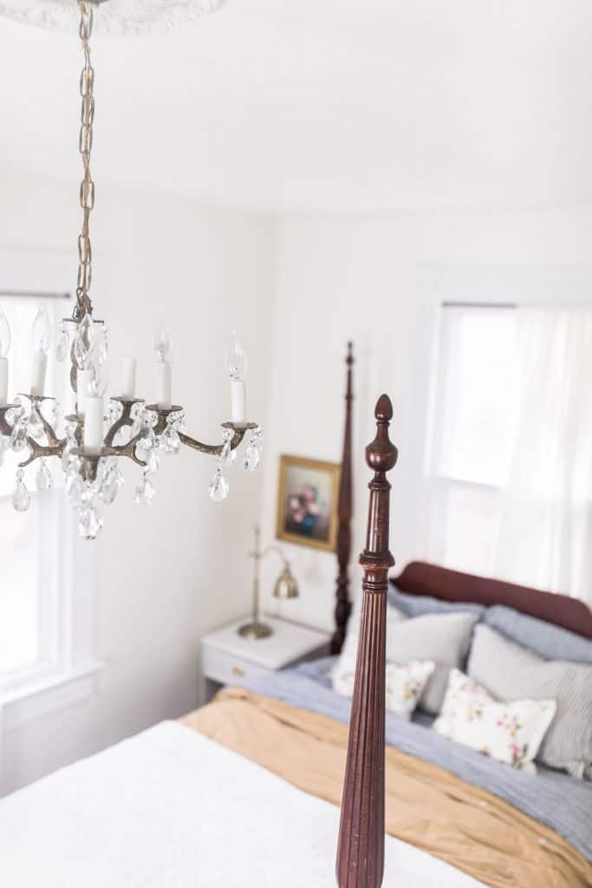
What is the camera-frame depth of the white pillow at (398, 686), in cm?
338.5
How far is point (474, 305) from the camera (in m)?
3.69
